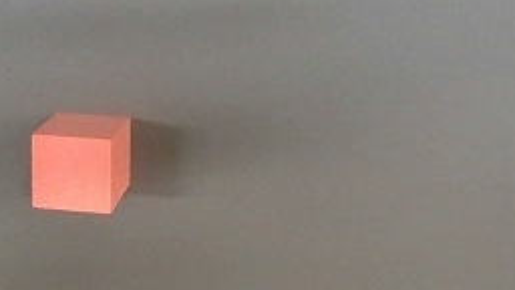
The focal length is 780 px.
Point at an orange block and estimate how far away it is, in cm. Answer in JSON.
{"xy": [79, 150], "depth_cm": 59.3}
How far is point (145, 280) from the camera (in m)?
0.681
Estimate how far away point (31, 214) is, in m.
0.672
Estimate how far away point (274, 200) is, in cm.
65.8
